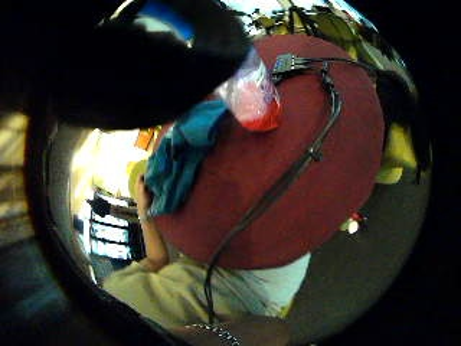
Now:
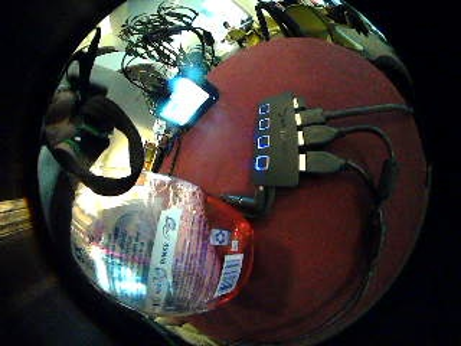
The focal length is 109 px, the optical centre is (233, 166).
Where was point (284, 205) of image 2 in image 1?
[287, 81]
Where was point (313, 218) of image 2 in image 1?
[299, 82]
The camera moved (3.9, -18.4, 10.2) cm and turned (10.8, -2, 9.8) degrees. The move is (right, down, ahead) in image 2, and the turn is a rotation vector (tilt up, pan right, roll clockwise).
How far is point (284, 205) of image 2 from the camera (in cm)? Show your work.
In image 1: (287, 81)
Lens distortion: too large to triangulate
Depth ≈ 8.7 cm
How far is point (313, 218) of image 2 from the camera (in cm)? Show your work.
In image 1: (299, 82)
Lens distortion: too large to triangulate
Depth ≈ 6.7 cm
